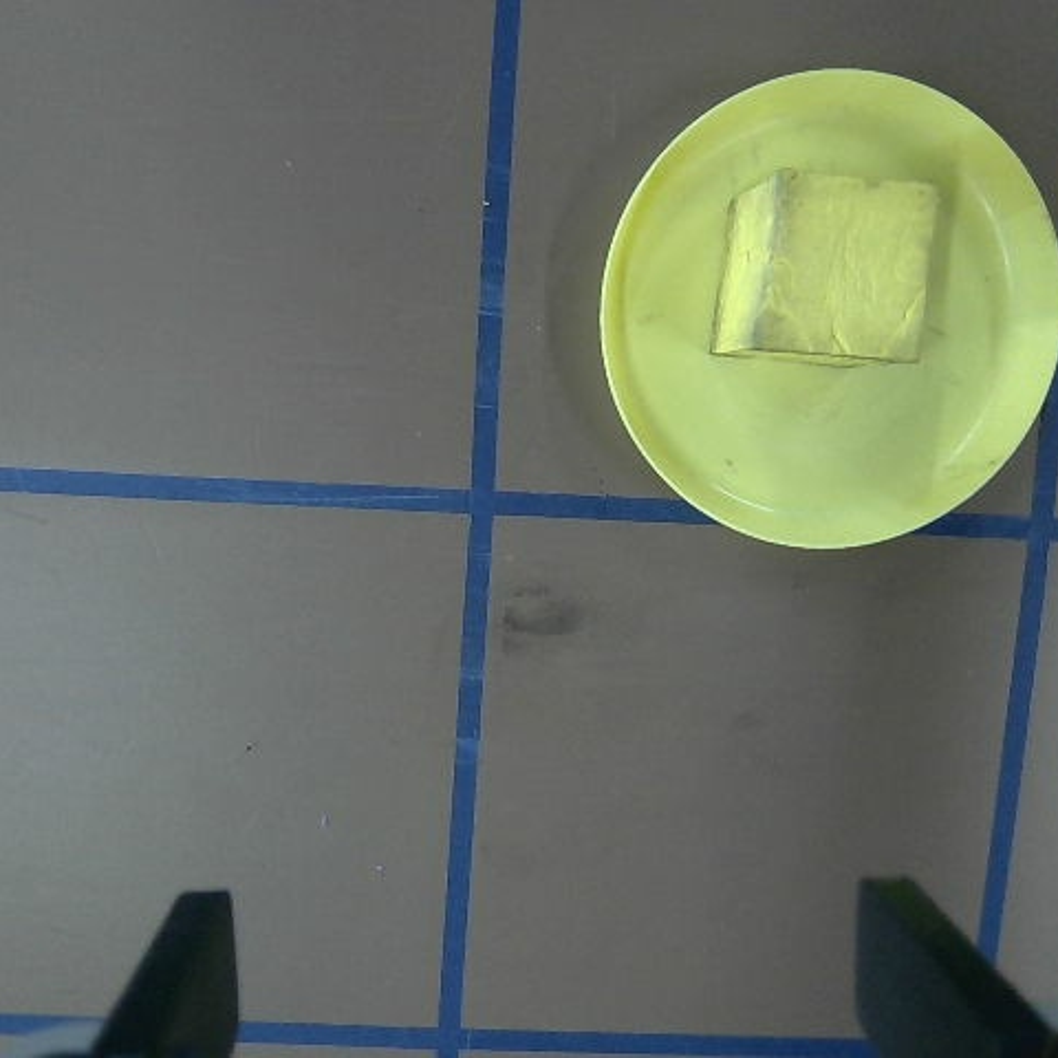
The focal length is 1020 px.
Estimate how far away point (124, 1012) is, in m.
0.113
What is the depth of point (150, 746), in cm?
43.0
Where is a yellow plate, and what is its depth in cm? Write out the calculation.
Position in the image: (796, 452)
Edge pixels: (833, 71), (833, 547)
Apparent size = 547 - 71 = 476 px
Physical size: about 18.5 cm
Depth = focal length * physical size / apparent size = 1020 * 18.5 / 476 = 39.6 cm
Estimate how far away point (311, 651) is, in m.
0.428
